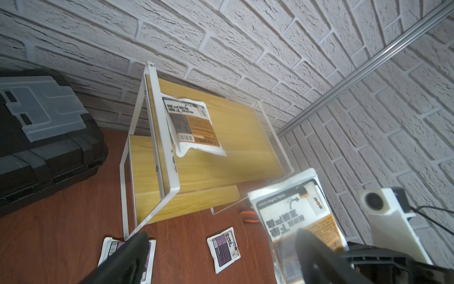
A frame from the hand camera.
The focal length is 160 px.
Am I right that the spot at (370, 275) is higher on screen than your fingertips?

no

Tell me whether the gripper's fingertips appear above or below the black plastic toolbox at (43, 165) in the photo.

below

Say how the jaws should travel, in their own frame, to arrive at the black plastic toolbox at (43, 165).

left: 30.7 cm, then down: 6.1 cm, then forward: 16.5 cm

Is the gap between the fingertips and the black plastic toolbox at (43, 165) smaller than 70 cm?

yes

